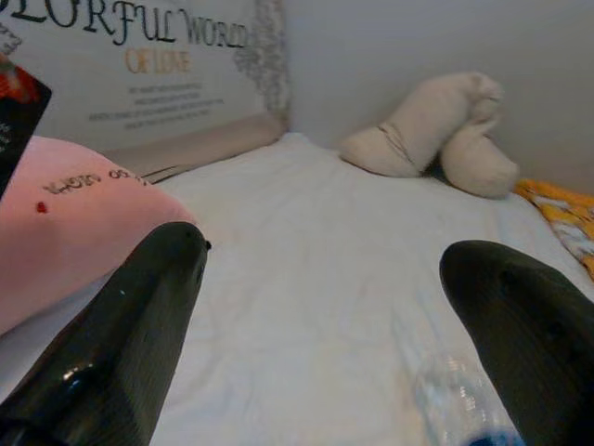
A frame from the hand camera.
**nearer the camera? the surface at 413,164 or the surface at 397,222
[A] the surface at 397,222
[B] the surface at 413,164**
[A] the surface at 397,222

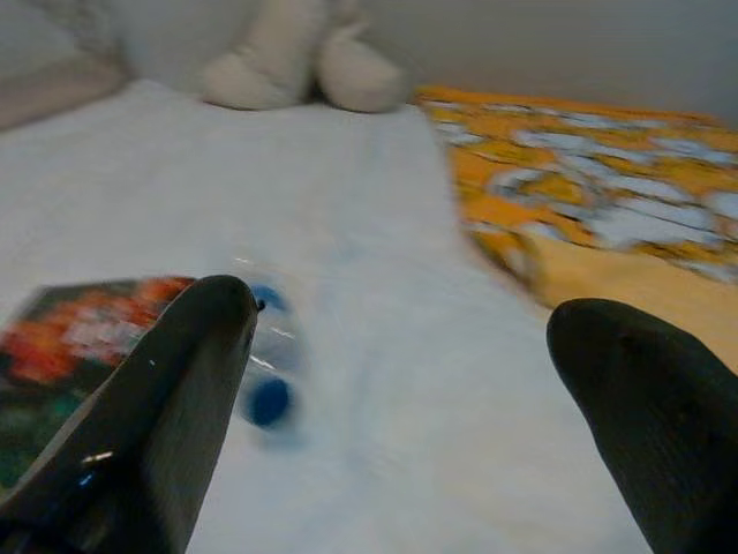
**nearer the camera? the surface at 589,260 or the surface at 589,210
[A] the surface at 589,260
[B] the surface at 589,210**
[A] the surface at 589,260

